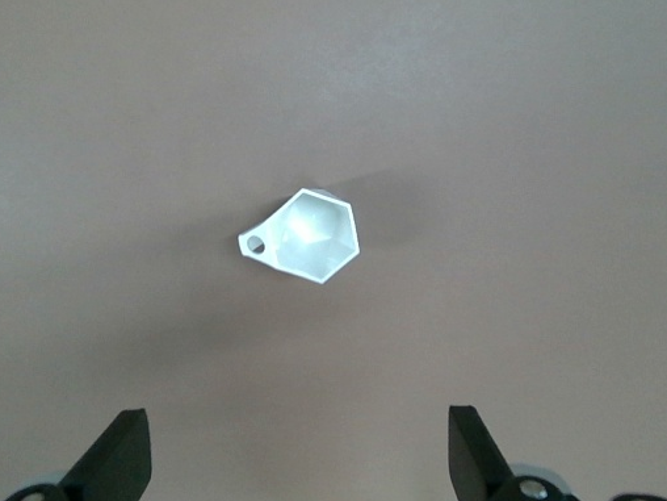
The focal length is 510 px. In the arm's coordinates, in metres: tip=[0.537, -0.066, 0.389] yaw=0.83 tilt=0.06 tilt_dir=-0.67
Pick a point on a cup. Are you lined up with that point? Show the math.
Cup: at (309, 238)
Where the gripper would land: (317, 226)
Gap right in the picture ≈ -0.008 m
Gap up in the picture ≈ -0.012 m
Picture right, in the arm's axes = (cos(yaw), sin(yaw)) = (cos(0.83), sin(0.83)) = (0.675, 0.738)
Picture up, in the arm's axes = (-sin(yaw), cos(yaw)) = (-0.738, 0.675)
Move = gap right × picture right + gap up × picture up = -0.008 × (0.675, 0.738) + (-0.012) × (-0.738, 0.675) = (0.003, -0.014) m
Target = tip + move = (0.537, -0.066) + (0.003, -0.014) = (0.540, -0.080) m
Length of the move = √(0.003² + (-0.014)²) = 0.014 m
Lined up (within 0.02 m)? 0.014 < 0.02, so yes
